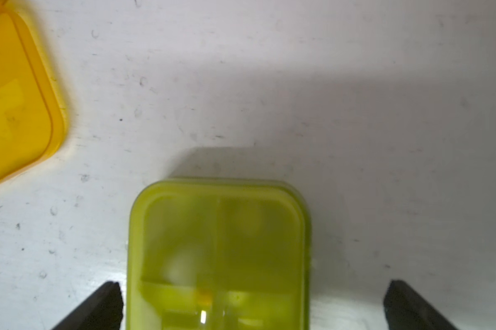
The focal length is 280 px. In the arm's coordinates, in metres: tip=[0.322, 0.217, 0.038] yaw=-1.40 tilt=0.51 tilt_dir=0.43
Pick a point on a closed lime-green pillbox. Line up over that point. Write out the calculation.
Closed lime-green pillbox: pixel (217, 278)
Spot straight below the gripper: (259, 282)
Error right in the picture: about -0.016 m
Error up in the picture: about 0.001 m
Picture right, in the arm's axes = (cos(yaw), sin(yaw)) = (cos(-1.40), sin(-1.40)) = (0.170, -0.985)
Picture up, in the arm's axes = (-sin(yaw), cos(yaw)) = (0.985, 0.170)
Move = error right * picture right + error up * picture up = -0.016 * (0.170, -0.985) + 0.001 * (0.985, 0.170) = (-0.002, 0.016) m
Target = tip + move = (0.322, 0.217) + (-0.002, 0.016) = (0.320, 0.233) m
Distance to move = sqrt((-0.002)^2 + 0.016^2) = 0.016 m
Lined up already (within 0.02 m)? 0.016 < 0.02, so yes
